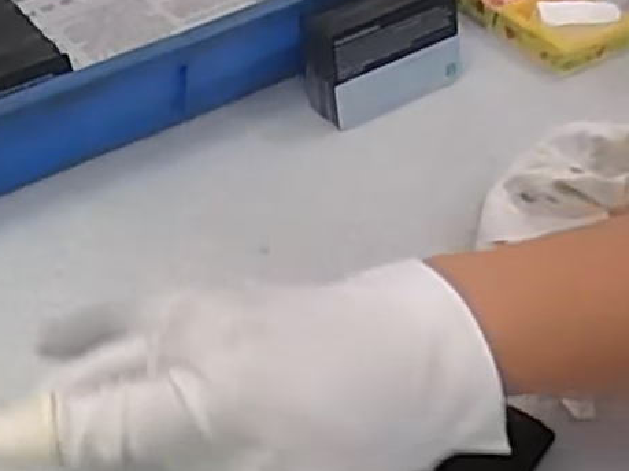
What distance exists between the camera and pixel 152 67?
1.447ft

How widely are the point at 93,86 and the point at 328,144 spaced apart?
0.135m

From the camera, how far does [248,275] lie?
0.417 metres

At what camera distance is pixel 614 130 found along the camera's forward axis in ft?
1.475

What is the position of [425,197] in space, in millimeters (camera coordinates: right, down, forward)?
(52, -19, 480)

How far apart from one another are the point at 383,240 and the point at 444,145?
8.1cm

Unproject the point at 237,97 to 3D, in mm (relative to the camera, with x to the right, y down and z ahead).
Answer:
(-44, -78, 509)

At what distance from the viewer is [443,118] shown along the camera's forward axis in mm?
518

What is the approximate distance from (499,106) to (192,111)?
0.166m

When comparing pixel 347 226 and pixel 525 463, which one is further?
pixel 347 226

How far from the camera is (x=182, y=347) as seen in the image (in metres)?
0.275

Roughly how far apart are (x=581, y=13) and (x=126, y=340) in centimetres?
36.6

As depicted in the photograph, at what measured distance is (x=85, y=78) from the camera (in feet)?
1.376

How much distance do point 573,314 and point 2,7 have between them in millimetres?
338

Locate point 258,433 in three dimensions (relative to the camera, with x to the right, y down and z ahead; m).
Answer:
(-0.017, 0.057, 0.262)

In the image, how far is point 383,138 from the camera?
0.503 meters

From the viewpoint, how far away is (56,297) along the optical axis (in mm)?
394

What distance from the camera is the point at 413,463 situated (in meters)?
0.290

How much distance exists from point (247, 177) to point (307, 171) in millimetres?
32

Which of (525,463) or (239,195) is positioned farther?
(239,195)
